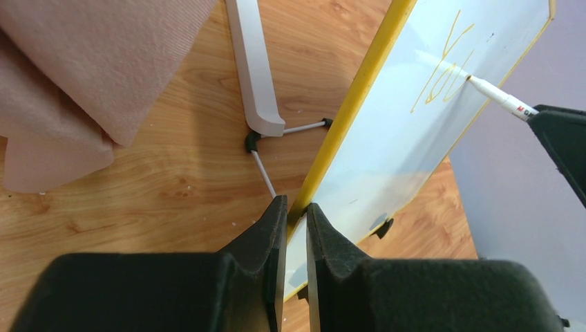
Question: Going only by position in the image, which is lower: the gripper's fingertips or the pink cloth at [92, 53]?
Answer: the gripper's fingertips

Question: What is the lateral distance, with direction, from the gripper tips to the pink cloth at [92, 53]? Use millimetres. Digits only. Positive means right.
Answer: -27

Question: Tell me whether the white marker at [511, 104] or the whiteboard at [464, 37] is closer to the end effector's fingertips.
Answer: whiteboard

